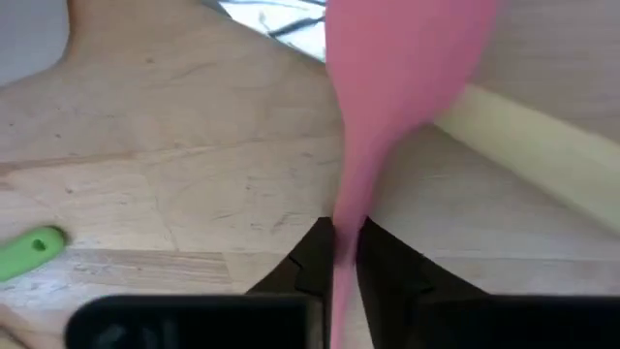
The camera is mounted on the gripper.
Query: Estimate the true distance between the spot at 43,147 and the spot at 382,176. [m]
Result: Around 0.131 metres
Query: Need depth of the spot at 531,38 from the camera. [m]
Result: Around 0.066 metres
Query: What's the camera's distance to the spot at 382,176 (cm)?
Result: Around 8.9 centimetres
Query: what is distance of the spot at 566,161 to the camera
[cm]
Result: Around 7.2 centimetres
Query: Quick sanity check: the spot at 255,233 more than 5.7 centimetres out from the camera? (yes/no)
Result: Yes
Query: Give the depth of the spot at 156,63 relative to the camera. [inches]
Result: Around 3.6 inches
